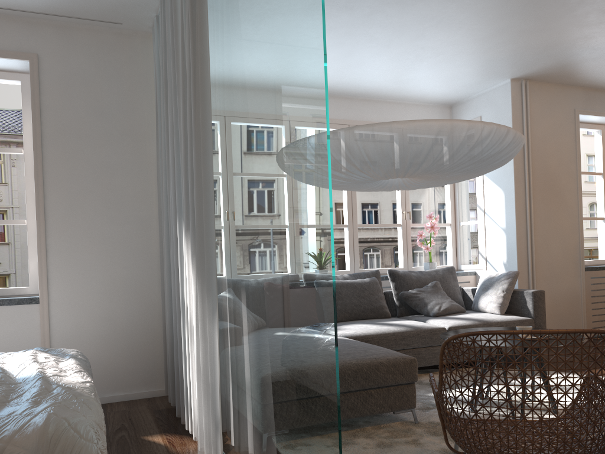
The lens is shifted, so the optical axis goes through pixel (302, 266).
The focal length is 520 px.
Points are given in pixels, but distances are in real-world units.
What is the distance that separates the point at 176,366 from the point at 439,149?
79.0 inches

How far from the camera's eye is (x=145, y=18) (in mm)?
3762

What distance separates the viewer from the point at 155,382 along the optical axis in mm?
4011

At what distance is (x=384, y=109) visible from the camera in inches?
232

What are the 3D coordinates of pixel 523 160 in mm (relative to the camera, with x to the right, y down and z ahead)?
(2290, -1098, 5423)

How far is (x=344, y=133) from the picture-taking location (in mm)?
2599

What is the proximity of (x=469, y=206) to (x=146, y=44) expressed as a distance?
5058cm

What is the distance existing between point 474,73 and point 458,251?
2.03m

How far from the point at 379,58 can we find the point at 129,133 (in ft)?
7.55

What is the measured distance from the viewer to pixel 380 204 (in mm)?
54344

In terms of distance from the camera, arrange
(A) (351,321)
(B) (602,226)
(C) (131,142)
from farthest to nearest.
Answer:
(B) (602,226) > (A) (351,321) > (C) (131,142)

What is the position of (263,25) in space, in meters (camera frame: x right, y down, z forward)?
(-0.14, -0.86, 1.87)

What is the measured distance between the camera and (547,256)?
554cm

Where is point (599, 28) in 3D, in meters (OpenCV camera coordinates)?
(2.41, -1.93, 4.23)

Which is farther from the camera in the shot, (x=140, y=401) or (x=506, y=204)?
(x=506, y=204)

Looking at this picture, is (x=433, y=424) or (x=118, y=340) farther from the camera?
(x=118, y=340)

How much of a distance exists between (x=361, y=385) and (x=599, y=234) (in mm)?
26548

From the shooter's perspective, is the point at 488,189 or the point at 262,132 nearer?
the point at 262,132

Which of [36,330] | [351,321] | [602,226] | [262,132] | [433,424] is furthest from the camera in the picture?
[602,226]

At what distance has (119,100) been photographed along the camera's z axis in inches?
155

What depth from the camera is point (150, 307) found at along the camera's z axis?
13.1 ft

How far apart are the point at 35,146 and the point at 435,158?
279 cm

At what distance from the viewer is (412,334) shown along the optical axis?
4.21 m
